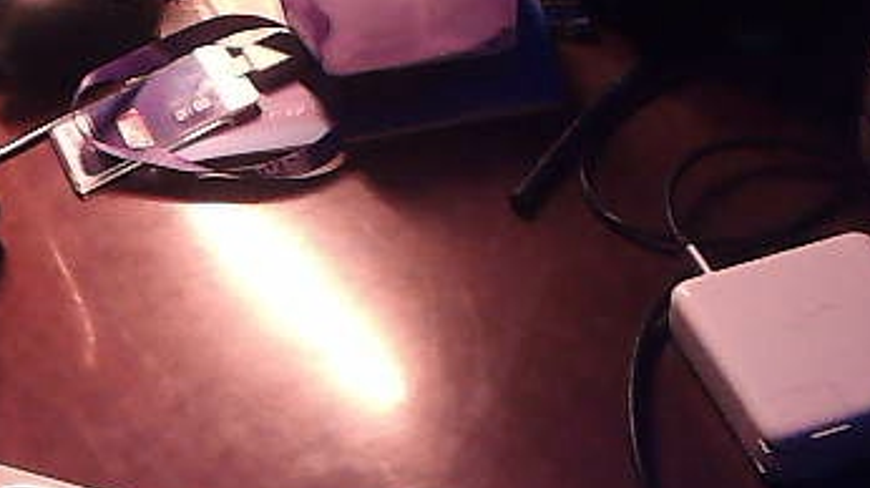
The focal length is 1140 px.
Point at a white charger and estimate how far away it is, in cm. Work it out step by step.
Position in the image: (815, 343)
Edge pixels: (792, 250), (866, 456)
Span in pixels = sqrt((866 - 792)**2 + (456 - 250)**2) = 219 px
True span ~ 8.2 cm
Depth = focal length * true span / span in pixels = 1140 * 8.2 / 219 = 42.7 cm
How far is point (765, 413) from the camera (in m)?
0.39
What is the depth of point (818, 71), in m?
0.55
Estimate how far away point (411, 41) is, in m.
0.55
